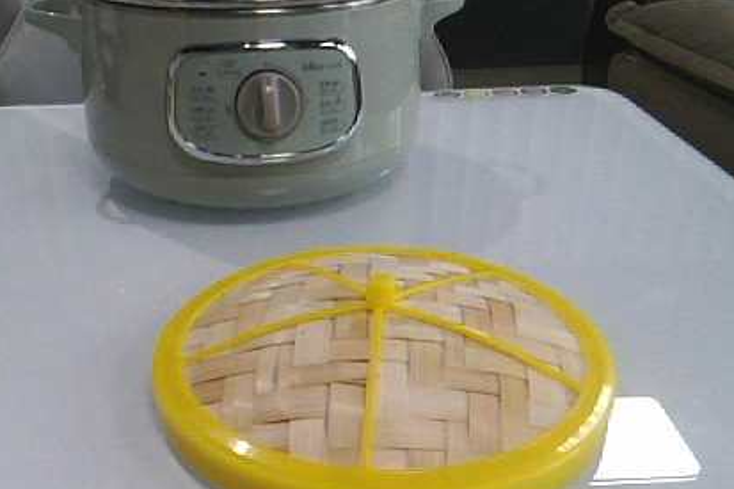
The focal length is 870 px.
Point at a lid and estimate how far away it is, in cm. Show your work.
Pixel: (427, 384)
Endpoints: (153, 368), (610, 403)
Apparent size = sqrt((610 - 153)^2 + (403 - 368)^2) = 458 px
Physical size ≈ 20.7 cm
Distance from the camera = focal length * physical size / apparent size = 870 * 20.7 / 458 = 39.3 cm
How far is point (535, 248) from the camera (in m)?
0.563
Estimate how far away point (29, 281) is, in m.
0.534
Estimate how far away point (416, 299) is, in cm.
42.4
